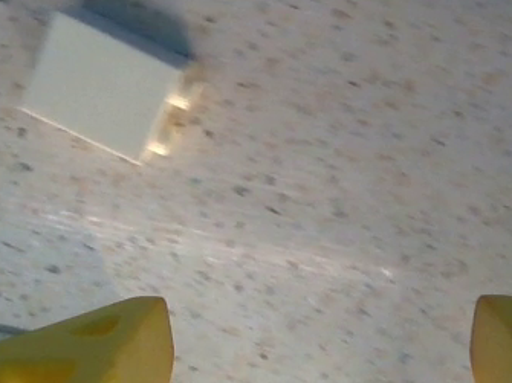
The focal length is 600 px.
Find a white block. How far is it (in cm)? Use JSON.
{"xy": [109, 84], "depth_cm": 16.7}
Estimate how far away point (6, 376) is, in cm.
7.0
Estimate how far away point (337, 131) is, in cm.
18.4
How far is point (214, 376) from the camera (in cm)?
20.7
